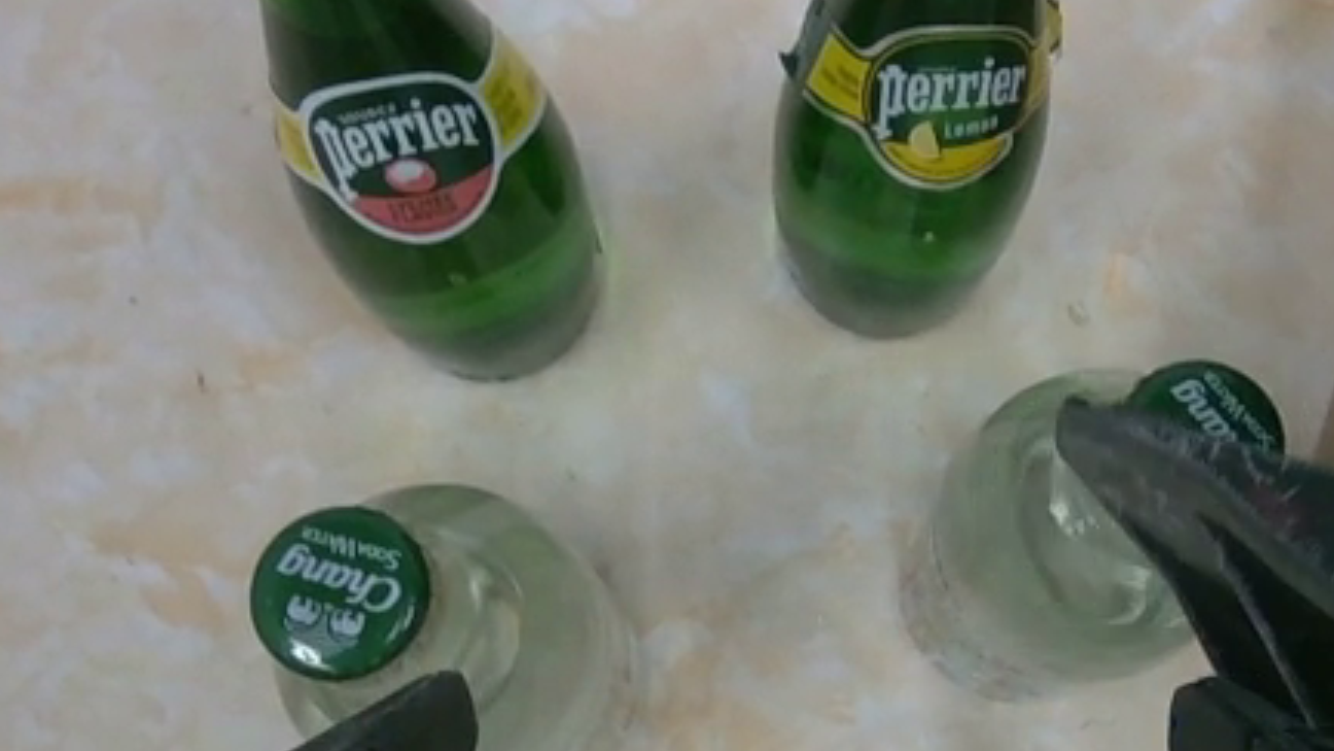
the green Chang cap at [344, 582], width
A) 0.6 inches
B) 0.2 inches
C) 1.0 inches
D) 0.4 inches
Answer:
C
